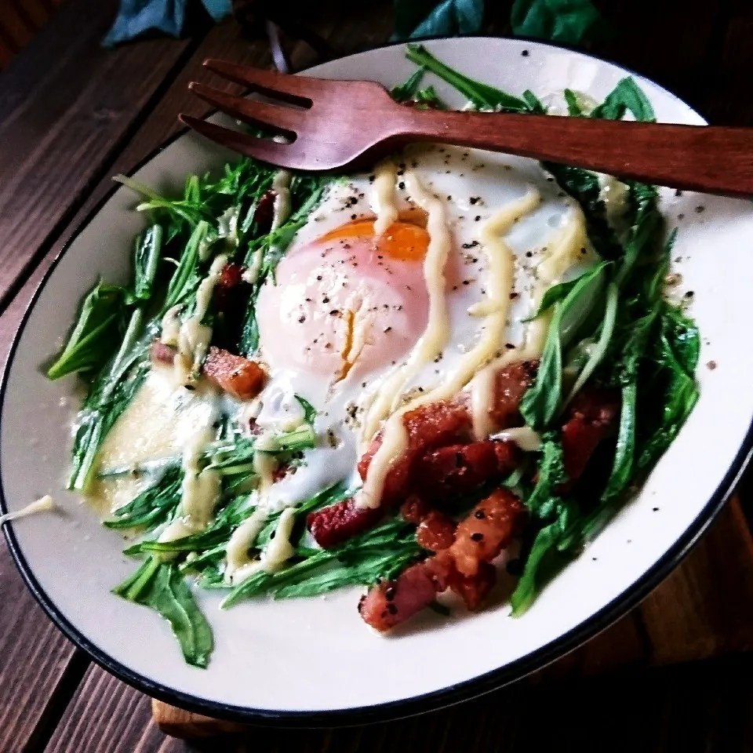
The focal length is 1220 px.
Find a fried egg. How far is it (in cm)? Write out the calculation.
Pixel: (407, 296)
Opposite edges: (269, 424), (539, 170)
Size in the image = sqrt((539 - 269)**2 + (424 - 170)**2) = 371 px
Physical size ~ 9.5 cm
Distance from the camera = focal length * physical size / size in the image = 1220 * 9.5 / 371 = 31.2 cm
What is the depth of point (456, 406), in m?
0.288
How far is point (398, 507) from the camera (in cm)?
28.7
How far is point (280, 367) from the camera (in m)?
0.322
